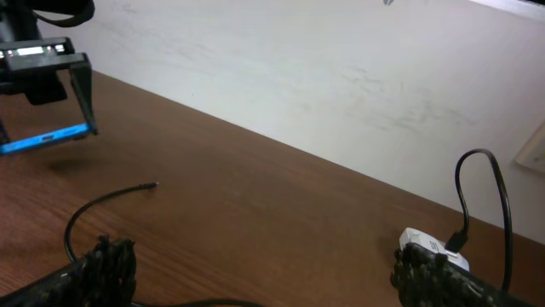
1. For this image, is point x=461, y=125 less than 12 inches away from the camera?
no
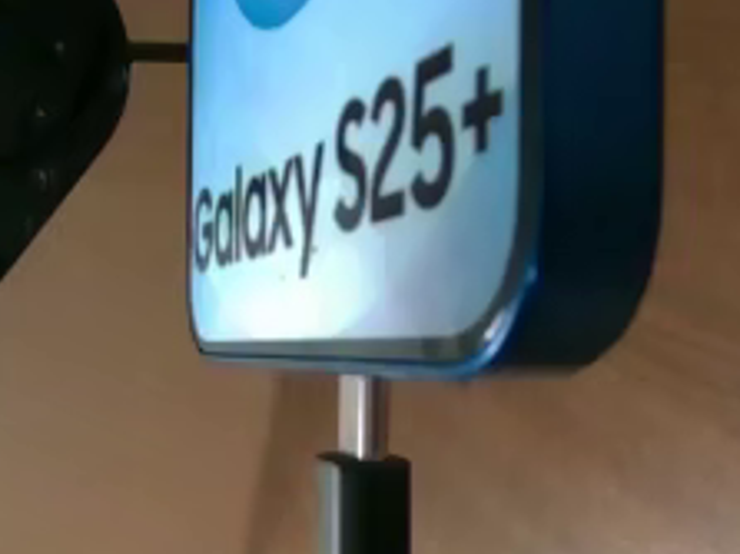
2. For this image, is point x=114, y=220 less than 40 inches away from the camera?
yes
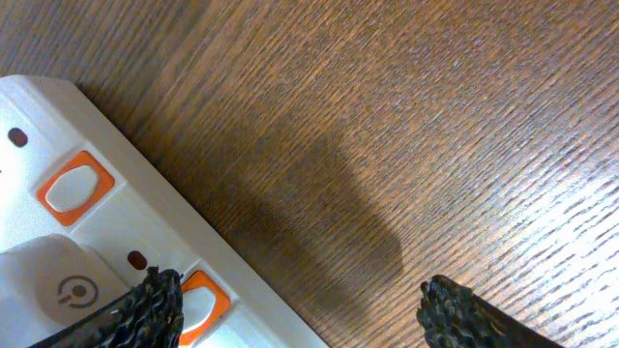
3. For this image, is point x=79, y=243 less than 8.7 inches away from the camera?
yes
